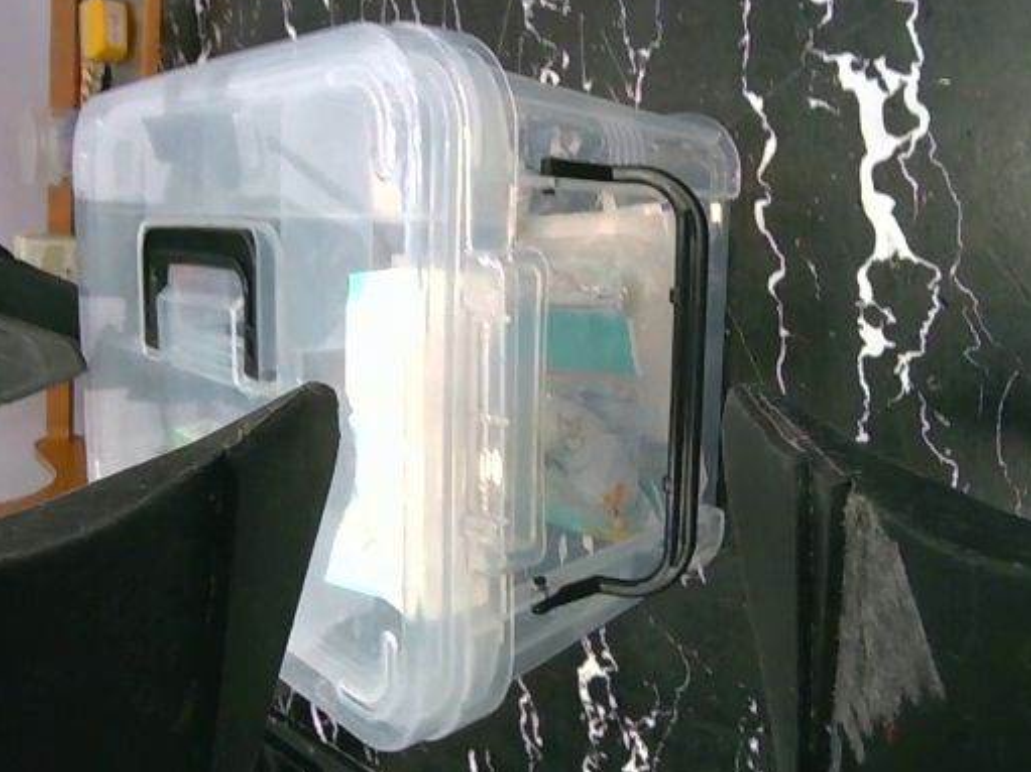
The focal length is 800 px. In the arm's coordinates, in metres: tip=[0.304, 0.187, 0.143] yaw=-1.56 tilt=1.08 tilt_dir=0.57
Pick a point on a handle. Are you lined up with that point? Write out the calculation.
Handle: pixel (689, 295)
Where the gripper would land, going straight down: (705, 370)
Gap right in the picture ≈ -0.004 m
Gap up in the picture ≈ 0.018 m
Picture right, in the arm's axes = (cos(yaw), sin(yaw)) = (cos(-1.56), sin(-1.56)) = (0.011, -1.000)
Picture up, in the arm's axes = (-sin(yaw), cos(yaw)) = (1.000, 0.011)
Move = gap right × picture right + gap up × picture up = -0.004 × (0.011, -1.000) + 0.018 × (1.000, 0.011) = (0.018, 0.004) m
Target = tip + move = (0.304, 0.187) + (0.018, 0.004) = (0.322, 0.191) m
Distance to move = √(0.018² + 0.004²) = 0.018 m
Lined up (within 0.02 m)? 0.018 < 0.02, so yes
